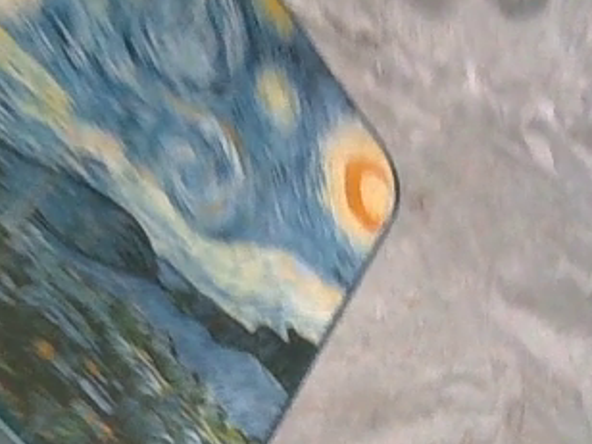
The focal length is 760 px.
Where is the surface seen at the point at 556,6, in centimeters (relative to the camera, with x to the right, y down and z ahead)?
(16.9, -14.2, 52.8)

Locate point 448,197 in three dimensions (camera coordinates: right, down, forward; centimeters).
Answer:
(7.2, -1.2, 38.0)

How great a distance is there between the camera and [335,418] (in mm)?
290

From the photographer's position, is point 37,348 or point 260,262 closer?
point 37,348

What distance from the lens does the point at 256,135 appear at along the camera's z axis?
0.172 m

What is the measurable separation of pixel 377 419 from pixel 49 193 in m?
0.209

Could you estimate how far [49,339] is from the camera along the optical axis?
12.7 cm

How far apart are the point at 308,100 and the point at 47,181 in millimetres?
76

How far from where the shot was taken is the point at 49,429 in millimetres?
124

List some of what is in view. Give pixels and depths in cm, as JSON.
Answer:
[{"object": "blue swirl-painted lid", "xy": [114, 129], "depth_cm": 14.5}]

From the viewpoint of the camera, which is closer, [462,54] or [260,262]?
[260,262]

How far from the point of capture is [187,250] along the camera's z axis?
0.499 feet

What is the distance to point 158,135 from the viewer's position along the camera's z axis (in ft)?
0.500

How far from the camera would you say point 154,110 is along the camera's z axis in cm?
15.3

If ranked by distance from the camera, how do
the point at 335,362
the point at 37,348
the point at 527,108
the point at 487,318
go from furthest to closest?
the point at 527,108, the point at 487,318, the point at 335,362, the point at 37,348

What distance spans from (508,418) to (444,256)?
0.083m

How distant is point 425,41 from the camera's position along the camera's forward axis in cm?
39.7

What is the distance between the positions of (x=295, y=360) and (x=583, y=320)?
332 millimetres
